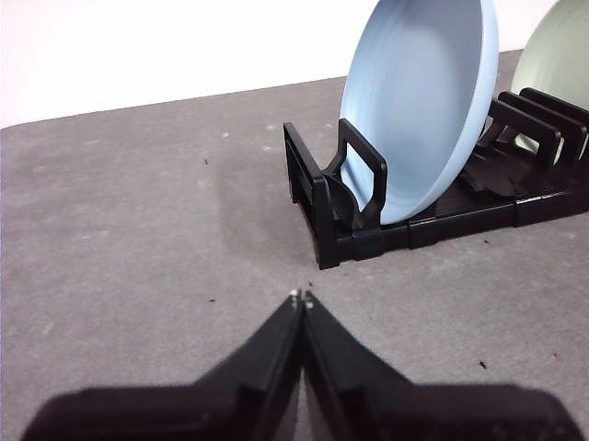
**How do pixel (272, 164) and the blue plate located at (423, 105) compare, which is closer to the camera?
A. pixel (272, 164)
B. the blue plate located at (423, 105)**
B

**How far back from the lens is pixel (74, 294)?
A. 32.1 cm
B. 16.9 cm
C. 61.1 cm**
A

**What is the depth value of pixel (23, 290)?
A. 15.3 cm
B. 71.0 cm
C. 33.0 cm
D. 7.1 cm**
C

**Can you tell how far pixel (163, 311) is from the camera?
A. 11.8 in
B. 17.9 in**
A

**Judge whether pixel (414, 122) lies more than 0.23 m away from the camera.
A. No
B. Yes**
B

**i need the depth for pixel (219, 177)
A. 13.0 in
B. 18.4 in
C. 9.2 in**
B

